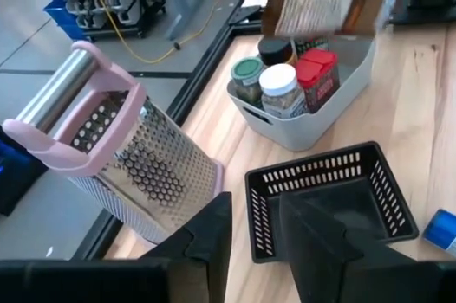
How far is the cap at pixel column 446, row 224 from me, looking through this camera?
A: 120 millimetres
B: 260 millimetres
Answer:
B: 260 millimetres
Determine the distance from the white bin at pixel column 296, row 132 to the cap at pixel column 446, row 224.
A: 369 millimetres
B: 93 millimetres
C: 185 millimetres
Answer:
C: 185 millimetres
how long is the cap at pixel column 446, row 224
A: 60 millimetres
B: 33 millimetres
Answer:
B: 33 millimetres
